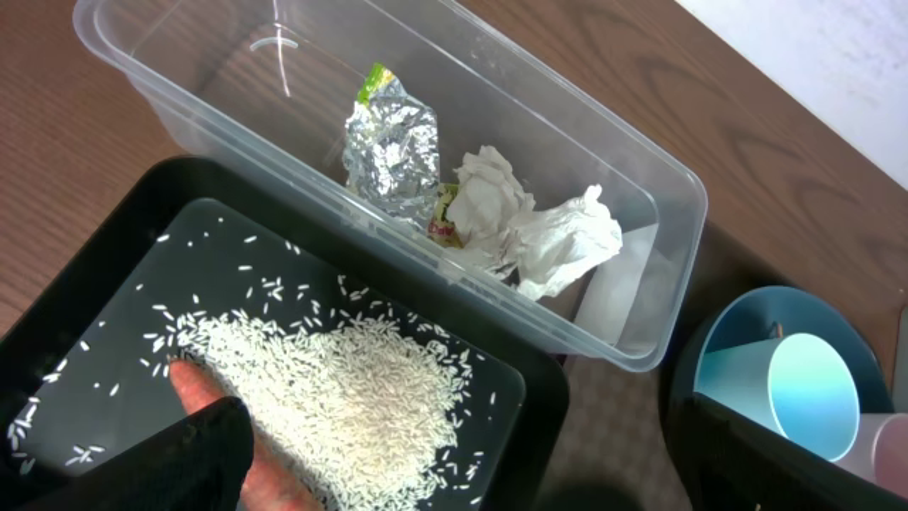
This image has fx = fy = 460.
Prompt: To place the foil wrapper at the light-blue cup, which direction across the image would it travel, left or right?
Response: Right.

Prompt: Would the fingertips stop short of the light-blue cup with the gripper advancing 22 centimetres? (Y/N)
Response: N.

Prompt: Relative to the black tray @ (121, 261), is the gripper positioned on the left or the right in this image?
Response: Right.

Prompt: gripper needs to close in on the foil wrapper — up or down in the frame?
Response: Up.

